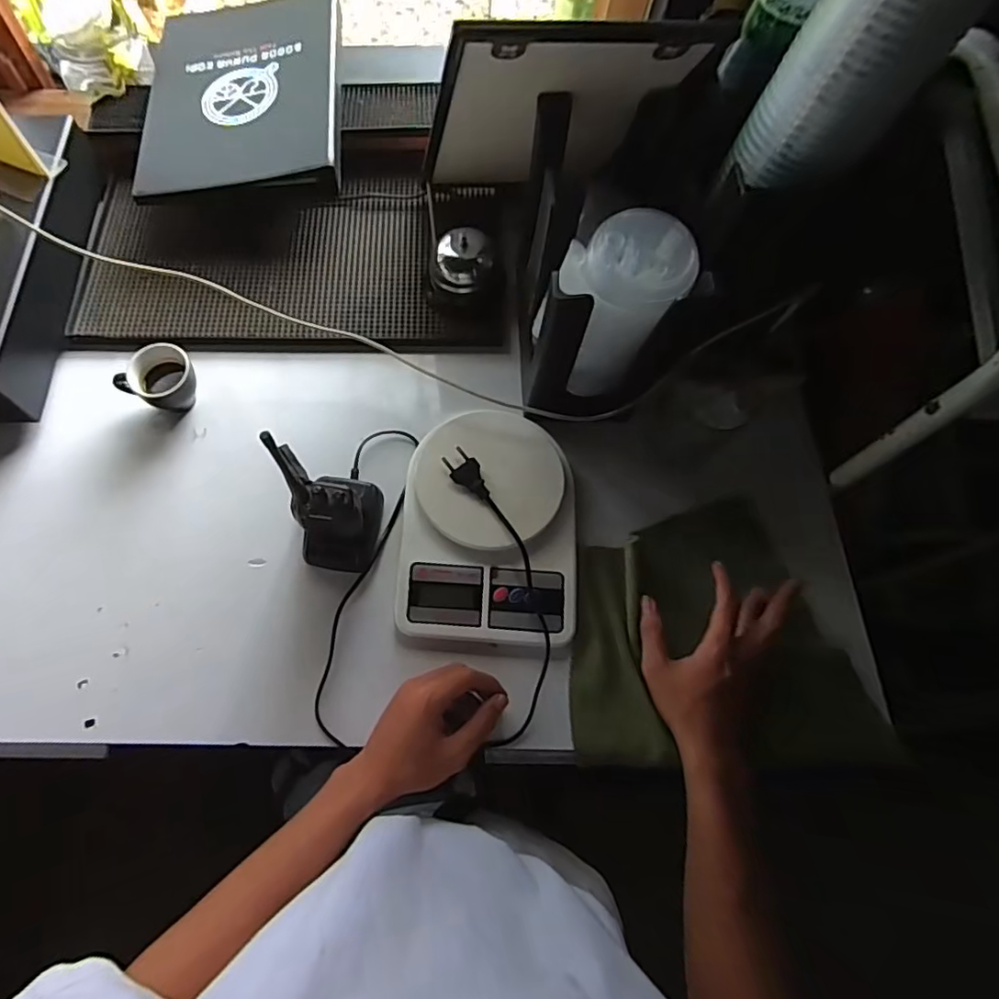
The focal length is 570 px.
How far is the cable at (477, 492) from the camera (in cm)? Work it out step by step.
Opposite edges: (372, 434), (507, 746)
Physical span ≈ 32.1 cm
Span in the image = √((507 - 372)² + (746 - 434)²) = 340 px
Distance = focal length × physical span / span in the image = 570 × 32.1 / 340 = 53.8 cm
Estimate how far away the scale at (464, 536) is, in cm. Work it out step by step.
Opposite edges: (484, 409), (484, 643)
Physical span ≈ 22.3 cm
Span in the image = 643 - 409 = 234 px
Distance = focal length × physical span / span in the image = 570 × 22.3 / 234 = 54.3 cm
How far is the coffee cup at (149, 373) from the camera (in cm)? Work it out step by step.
Opposite edges: (113, 378), (196, 378)
Physical span ≈ 8.8 cm
Span in the image = 196 - 113 = 83 px
Distance = focal length × physical span / span in the image = 570 × 8.8 / 83 = 60.4 cm
